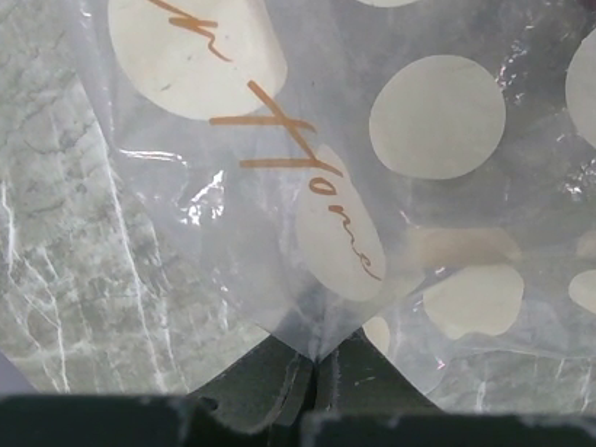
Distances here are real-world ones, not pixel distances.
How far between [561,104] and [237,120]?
10.3 cm

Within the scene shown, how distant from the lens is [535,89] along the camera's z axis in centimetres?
17.0

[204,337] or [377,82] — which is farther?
[204,337]

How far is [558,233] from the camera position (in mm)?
192

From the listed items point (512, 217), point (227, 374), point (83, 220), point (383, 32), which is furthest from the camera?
point (83, 220)

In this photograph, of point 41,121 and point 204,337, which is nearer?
point 41,121

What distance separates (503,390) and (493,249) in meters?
0.070

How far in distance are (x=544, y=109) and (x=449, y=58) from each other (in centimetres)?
3.4

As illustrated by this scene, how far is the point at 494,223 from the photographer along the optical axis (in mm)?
194

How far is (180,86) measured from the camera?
186 millimetres

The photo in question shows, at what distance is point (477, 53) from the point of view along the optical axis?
168 millimetres

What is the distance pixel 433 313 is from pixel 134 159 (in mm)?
122

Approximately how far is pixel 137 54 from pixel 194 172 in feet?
0.137

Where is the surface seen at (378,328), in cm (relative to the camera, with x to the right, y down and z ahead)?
(3.2, 4.1, 22.1)

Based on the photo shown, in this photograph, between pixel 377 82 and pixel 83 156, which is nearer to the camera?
pixel 377 82

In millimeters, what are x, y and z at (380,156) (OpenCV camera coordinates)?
(28, -22, 189)

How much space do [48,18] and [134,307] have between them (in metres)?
0.113

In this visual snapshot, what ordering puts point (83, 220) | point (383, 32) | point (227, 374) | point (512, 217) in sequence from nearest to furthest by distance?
point (227, 374)
point (383, 32)
point (512, 217)
point (83, 220)

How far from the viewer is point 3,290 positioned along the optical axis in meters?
0.247

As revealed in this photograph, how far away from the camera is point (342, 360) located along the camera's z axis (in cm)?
9.5

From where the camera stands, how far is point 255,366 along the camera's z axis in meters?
0.093

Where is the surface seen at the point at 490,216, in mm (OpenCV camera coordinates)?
(67, -3, 193)

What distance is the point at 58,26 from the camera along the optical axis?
18.7cm
